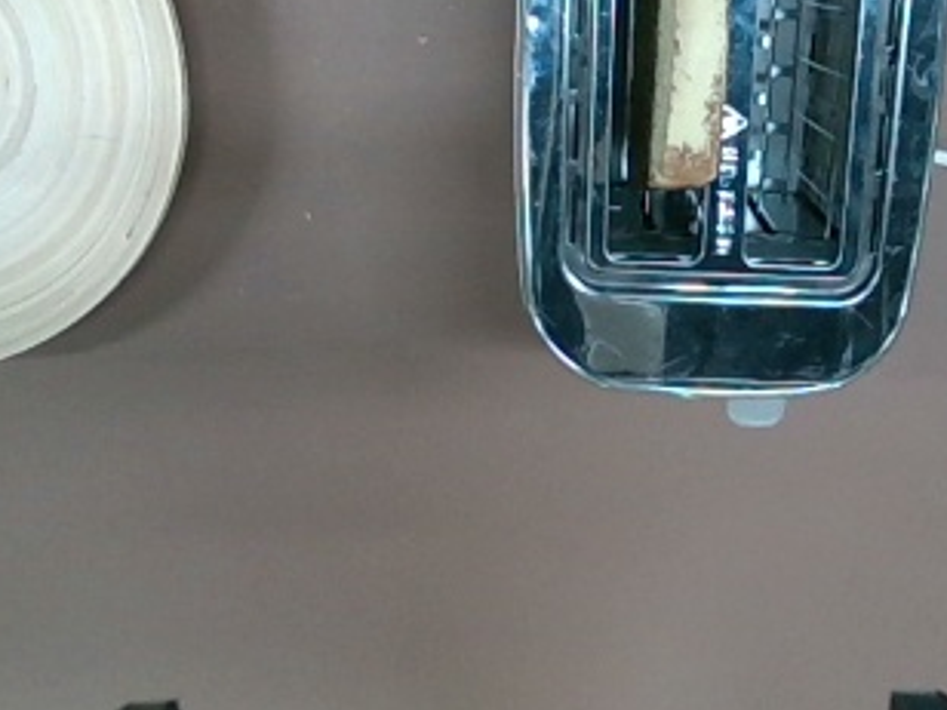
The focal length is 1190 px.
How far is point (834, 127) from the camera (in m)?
0.472
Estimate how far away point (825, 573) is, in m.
0.679
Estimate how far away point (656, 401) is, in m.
0.653
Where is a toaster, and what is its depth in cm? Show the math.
Position in the image: (736, 50)
Endpoints: (521, 41), (942, 62)
Size in the image = √((942 − 521)² + (62 − 41)²) = 422 px
Physical size ≈ 15.3 cm
Distance from the camera = focal length × physical size / size in the image = 1190 × 15.3 / 422 = 43.1 cm
